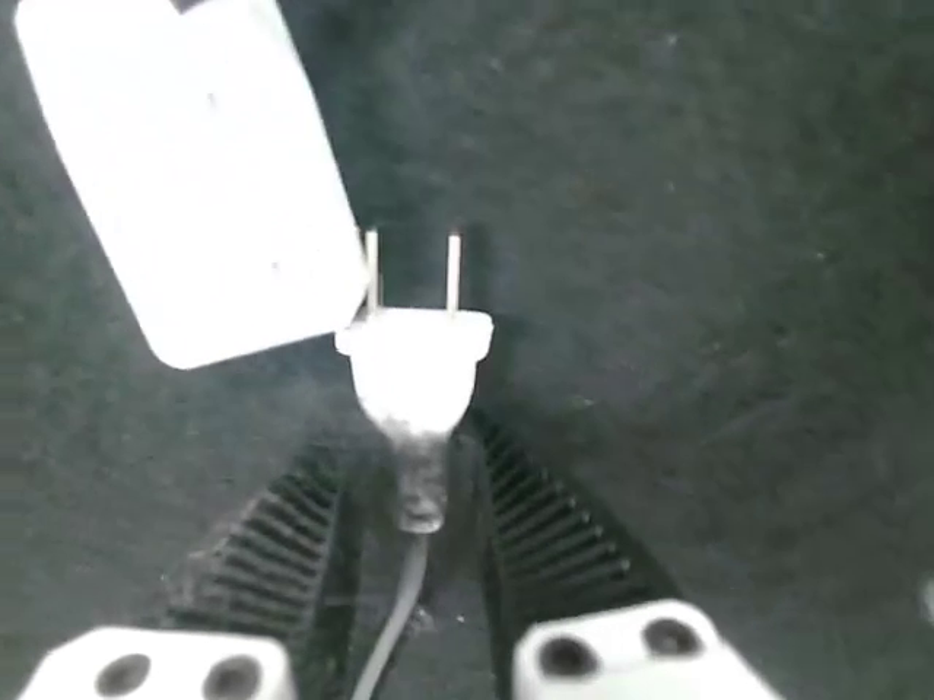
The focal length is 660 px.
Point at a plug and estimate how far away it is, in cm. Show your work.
Pixel: (413, 356)
Opposite edges: (351, 361), (472, 393)
Apparent size = √((472 - 351)² + (393 - 361)²) = 125 px
True size ≈ 2.1 cm
Distance from the camera = focal length · true size / apparent size = 660 · 2.1 / 125 = 11.1 cm
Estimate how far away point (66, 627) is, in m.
0.146
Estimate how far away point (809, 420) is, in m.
0.121
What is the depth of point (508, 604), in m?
0.083
